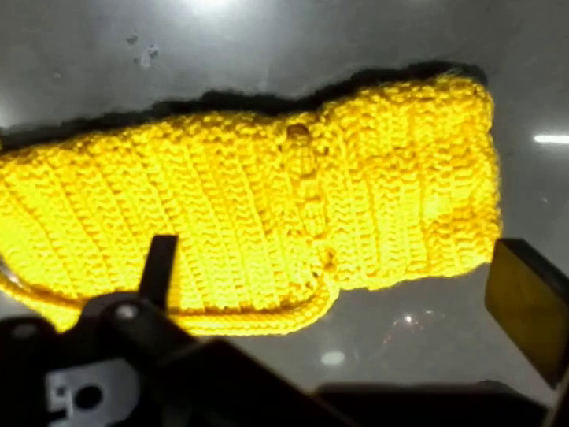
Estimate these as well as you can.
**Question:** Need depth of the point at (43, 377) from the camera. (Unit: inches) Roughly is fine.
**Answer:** The camera sees the point at (43, 377) at a depth of 4 in.

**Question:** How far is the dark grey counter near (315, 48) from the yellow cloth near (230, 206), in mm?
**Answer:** The vector from the dark grey counter near (315, 48) to the yellow cloth near (230, 206) has a length of 93 mm.

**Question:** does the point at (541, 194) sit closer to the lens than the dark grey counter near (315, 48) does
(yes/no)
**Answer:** no

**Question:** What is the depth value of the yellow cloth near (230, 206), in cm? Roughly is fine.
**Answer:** The yellow cloth near (230, 206) has a depth from the camera of 31 cm.

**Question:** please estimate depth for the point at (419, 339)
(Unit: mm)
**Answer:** The estimated depth of the point at (419, 339) from the camera is 457 mm.

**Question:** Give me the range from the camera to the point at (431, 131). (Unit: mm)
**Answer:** From the lens, the point at (431, 131) is about 298 mm away.

